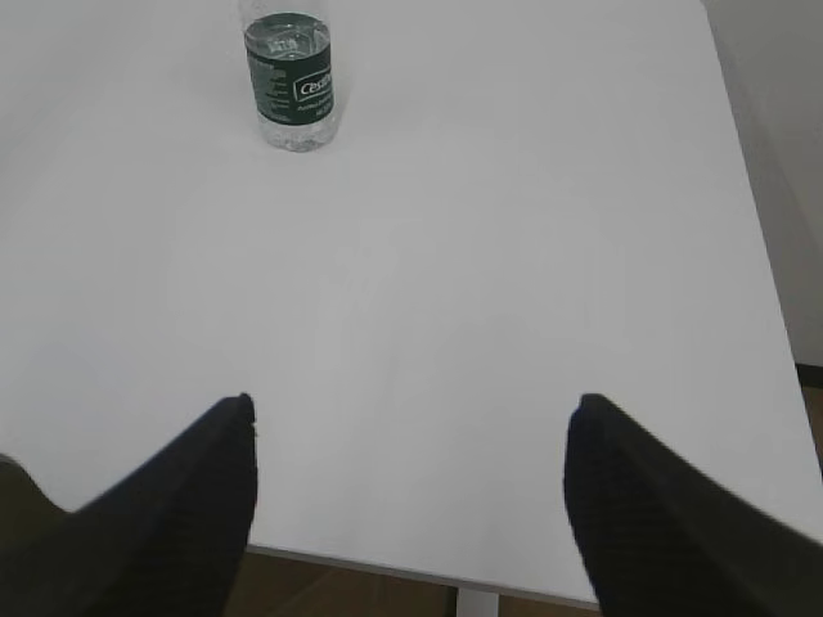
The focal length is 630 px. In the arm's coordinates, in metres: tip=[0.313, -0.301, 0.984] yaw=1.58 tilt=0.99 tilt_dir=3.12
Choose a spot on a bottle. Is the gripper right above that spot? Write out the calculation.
Bottle: pixel (291, 80)
Where the gripper would land: (381, 581)
Error right in the image: about -0.064 m
Error up in the image: about 0.312 m
Image right, in the arm's axes = (cos(yaw), sin(yaw)) = (cos(1.58), sin(1.58)) = (-0.009, 1.000)
Image up, in the arm's axes = (-sin(yaw), cos(yaw)) = (-1.000, -0.009)
Move = error right * image right + error up * image up = -0.064 * (-0.009, 1.000) + 0.312 * (-1.000, -0.009) = (-0.311, -0.067) m
Goal = tip + move = (0.313, -0.301) + (-0.311, -0.067) = (0.002, -0.368) m
Length of the move = sqrt((-0.311)^2 + (-0.067)^2) = 0.318 m
Lined up (within 0.02 m)? 0.318 >= 0.02, so no
